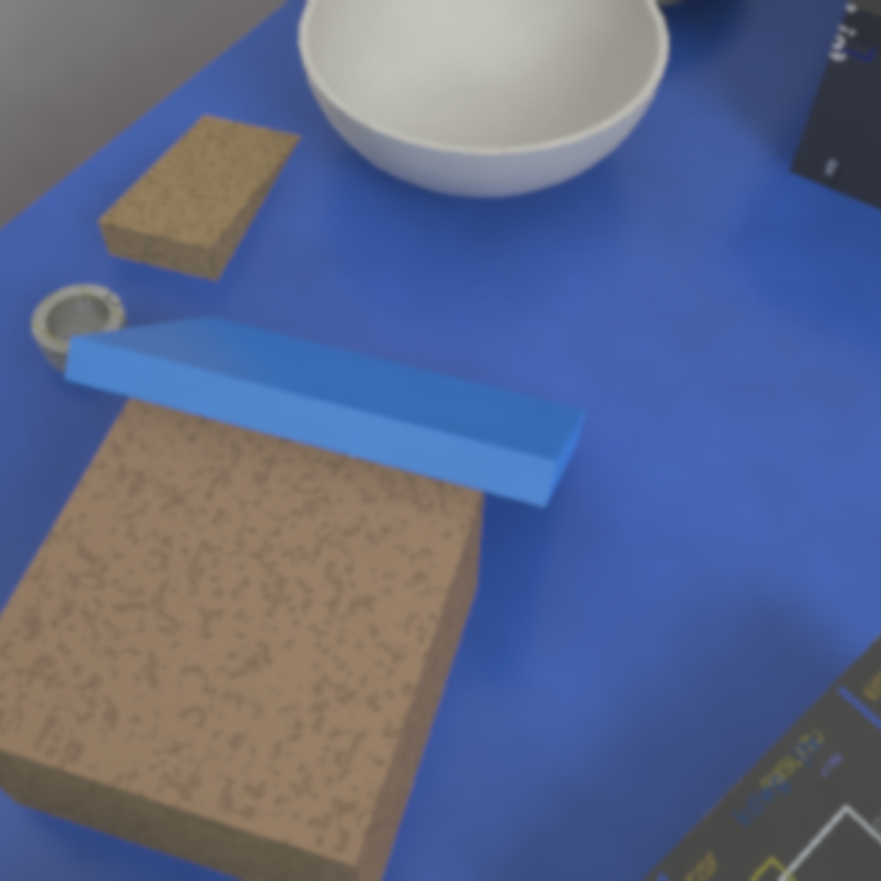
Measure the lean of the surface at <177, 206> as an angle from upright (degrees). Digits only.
79

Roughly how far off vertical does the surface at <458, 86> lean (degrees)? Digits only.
87

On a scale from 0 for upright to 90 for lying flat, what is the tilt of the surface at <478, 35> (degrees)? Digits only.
48

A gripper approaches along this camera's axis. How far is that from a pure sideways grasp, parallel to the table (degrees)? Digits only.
55

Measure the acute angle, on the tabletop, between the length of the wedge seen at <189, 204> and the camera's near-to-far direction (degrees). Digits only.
17

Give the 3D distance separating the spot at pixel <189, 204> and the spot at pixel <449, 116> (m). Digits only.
0.11

